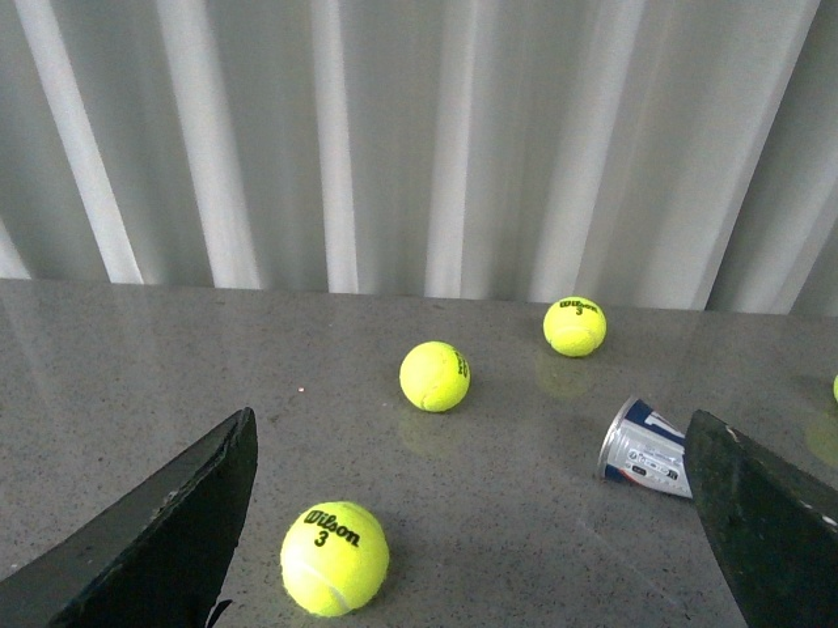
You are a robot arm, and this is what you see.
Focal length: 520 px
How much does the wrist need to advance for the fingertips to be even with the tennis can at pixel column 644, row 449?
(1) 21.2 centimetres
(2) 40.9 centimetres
(1) 21.2 centimetres
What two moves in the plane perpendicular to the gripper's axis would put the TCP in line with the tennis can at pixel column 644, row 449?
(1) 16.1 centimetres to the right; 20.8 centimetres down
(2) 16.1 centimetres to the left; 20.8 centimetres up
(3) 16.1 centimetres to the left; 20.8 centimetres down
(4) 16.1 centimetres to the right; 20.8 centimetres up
(1) 16.1 centimetres to the right; 20.8 centimetres down
